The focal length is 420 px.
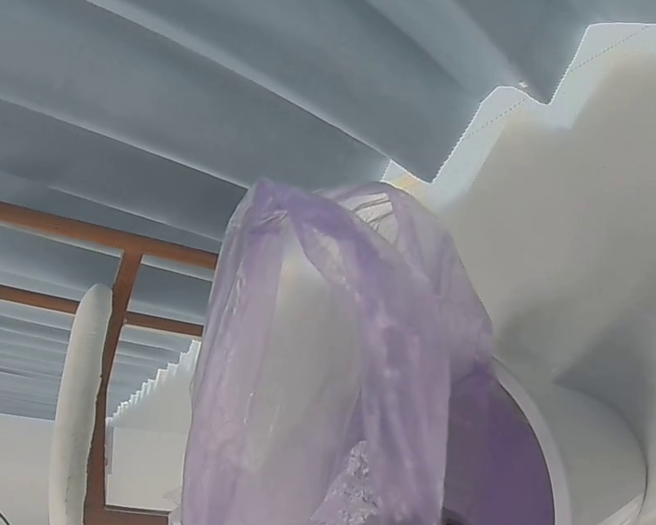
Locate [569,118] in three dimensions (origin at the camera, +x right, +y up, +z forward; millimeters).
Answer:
(306, 198, 487)

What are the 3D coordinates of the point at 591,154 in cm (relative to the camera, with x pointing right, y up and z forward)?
(31.1, 14.0, 44.7)

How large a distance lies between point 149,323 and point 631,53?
994mm

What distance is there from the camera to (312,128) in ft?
2.195

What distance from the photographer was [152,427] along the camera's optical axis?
191.2 centimetres

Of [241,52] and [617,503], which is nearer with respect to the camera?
[617,503]

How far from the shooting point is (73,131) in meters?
0.641

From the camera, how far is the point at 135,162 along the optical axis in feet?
2.301

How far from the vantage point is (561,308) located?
42.7 centimetres

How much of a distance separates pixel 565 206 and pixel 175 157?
53.4cm

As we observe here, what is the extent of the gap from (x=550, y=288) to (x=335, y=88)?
357 millimetres

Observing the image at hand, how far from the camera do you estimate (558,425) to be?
20.4 cm

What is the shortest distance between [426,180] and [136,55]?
0.446 meters

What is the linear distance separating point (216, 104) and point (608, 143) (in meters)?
0.523

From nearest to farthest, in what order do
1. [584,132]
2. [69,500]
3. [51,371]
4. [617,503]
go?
[617,503]
[69,500]
[584,132]
[51,371]

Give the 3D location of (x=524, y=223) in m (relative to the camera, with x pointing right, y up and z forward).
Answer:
(0.247, 0.055, 0.506)

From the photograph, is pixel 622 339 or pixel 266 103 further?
pixel 266 103

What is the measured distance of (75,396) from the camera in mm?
471

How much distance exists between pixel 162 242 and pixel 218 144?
166mm

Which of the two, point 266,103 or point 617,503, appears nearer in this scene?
point 617,503

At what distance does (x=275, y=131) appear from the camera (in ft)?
2.132

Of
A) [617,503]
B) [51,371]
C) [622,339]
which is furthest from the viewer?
[51,371]

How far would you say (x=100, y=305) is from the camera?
578 mm
